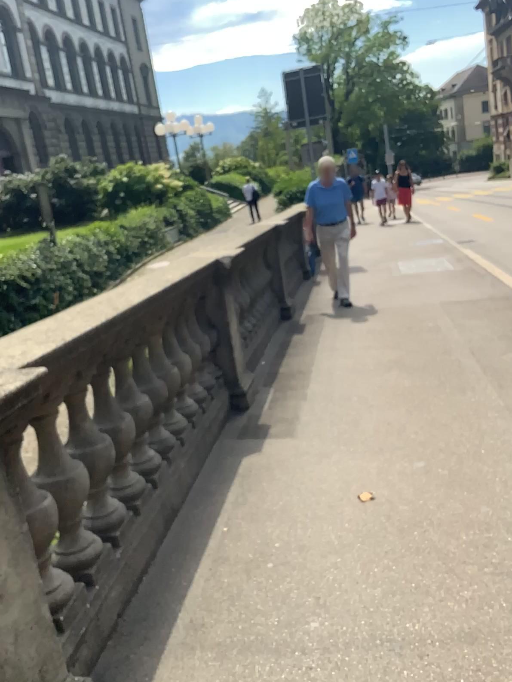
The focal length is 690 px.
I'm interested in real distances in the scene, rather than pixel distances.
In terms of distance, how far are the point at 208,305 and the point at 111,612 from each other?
2.32 meters

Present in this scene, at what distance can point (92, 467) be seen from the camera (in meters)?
2.54

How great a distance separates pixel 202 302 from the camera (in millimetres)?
4259

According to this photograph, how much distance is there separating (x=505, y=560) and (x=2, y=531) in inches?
71.0

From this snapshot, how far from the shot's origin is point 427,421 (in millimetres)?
3973

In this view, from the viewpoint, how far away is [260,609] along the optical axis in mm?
2418

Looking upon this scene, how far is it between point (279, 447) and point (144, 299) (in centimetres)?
134

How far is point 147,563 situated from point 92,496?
404 mm

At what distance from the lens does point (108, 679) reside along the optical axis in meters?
2.11

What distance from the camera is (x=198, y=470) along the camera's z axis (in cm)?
366

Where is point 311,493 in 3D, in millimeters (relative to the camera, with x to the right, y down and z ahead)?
(262, 717, 3279)

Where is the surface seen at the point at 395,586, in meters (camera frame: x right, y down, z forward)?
(0.49, 0.87, 2.48)

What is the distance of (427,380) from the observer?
4.66m

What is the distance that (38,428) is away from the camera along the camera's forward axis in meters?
2.13

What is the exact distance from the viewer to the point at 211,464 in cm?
375

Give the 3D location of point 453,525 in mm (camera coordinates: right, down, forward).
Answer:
(804, 750, 2846)

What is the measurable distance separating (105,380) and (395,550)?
4.29ft
